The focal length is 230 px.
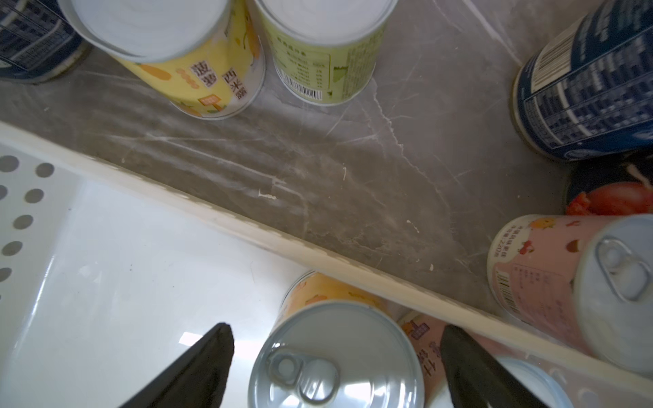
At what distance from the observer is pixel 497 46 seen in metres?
0.176

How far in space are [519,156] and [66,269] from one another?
0.326 metres

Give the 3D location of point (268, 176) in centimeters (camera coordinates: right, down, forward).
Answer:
(-4.6, -1.9, 16.3)

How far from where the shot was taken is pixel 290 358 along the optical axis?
9.9 centimetres

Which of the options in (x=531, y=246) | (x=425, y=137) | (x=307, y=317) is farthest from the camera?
(x=425, y=137)

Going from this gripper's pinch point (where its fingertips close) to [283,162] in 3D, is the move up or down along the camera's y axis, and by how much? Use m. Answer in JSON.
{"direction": "up", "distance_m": 0.079}

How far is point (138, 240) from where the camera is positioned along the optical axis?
6.04 inches

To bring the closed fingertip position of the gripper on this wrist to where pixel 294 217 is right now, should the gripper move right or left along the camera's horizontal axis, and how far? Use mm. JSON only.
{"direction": "left", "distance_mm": 28}

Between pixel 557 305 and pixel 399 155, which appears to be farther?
pixel 399 155

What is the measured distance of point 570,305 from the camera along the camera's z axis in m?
0.112

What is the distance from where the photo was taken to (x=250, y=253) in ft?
0.517

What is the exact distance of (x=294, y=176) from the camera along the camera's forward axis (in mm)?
164

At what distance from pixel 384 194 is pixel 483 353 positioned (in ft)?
0.347

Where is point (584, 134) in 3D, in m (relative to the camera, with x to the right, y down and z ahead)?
(0.153, -0.040, 0.139)

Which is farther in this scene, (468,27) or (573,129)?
(468,27)

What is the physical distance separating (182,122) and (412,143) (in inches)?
6.50

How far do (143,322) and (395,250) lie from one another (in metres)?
0.178

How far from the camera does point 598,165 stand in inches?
6.06

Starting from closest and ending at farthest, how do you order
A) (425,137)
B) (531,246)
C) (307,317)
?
(307,317), (531,246), (425,137)

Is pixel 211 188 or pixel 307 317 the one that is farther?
pixel 211 188

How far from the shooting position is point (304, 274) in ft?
0.519

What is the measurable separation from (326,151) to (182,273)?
0.414ft

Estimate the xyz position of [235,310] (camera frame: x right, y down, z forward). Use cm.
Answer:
(-6.7, 6.7, 15.6)

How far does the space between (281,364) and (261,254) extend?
73mm

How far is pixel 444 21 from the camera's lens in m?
0.174

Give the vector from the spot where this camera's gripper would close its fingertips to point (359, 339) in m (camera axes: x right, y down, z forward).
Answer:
(0.011, 0.004, 0.005)

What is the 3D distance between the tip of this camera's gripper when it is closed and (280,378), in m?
0.030
